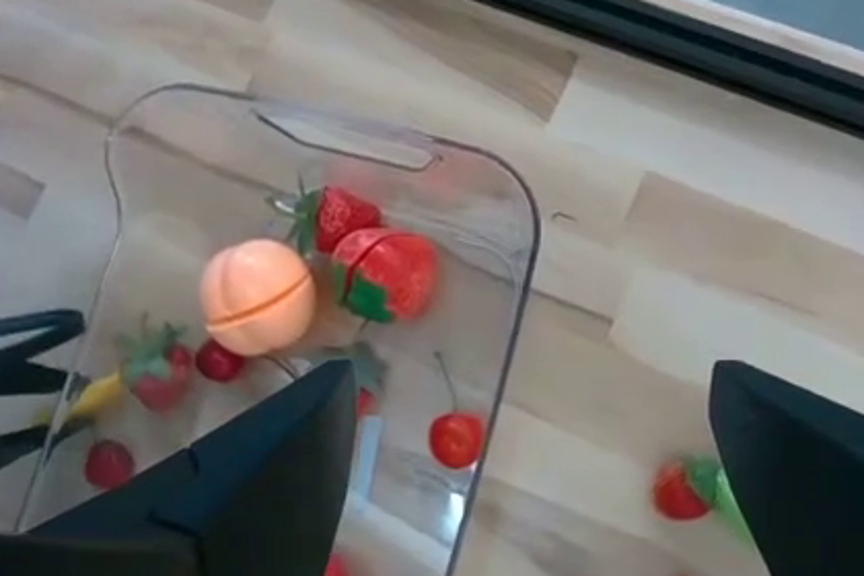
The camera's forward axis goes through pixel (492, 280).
how far is the red ball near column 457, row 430 from the camera along each axis (x right, y down, z forward)? give three numbers in inches.
=> -0.6, 2.8, 12.0
